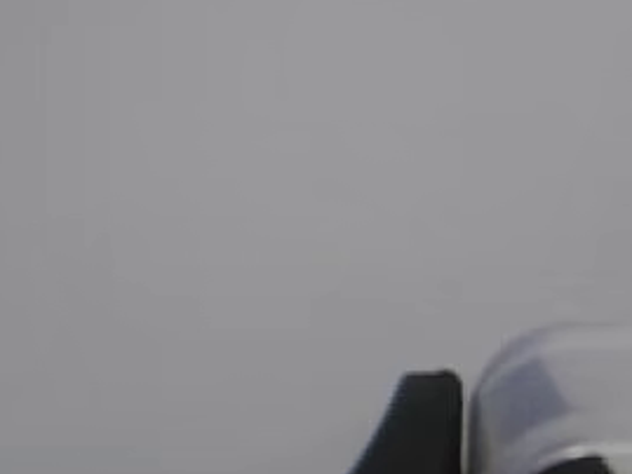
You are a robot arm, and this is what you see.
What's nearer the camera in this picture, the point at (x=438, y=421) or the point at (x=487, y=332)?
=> point at (x=438, y=421)
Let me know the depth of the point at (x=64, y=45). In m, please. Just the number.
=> 0.279
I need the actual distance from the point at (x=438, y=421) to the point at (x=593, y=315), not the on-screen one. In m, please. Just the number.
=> 0.196
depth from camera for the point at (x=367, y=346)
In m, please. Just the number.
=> 0.296
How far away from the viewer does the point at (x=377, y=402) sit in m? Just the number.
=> 0.299
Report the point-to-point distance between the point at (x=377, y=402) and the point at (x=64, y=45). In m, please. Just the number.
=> 0.111
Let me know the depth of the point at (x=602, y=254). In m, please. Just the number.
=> 0.293
